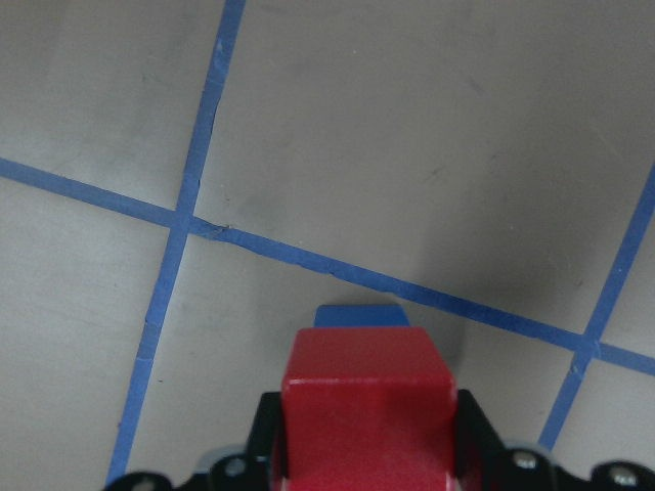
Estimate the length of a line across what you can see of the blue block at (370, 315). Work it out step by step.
Physical size ≈ 4.7 cm
Edges: (315, 315), (405, 315)
Apparent size = 405 - 315 = 90 px
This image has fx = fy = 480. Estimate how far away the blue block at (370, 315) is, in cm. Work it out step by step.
Depth = focal length × physical size / apparent size = 480 × 4.7 / 90 = 25.1 cm
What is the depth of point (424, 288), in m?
0.265
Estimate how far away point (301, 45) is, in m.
0.245
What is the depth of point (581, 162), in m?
0.251
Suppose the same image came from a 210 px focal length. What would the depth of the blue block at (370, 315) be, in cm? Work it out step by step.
Depth = focal length × physical size / apparent size = 210 × 4.7 / 90 = 11.0 cm
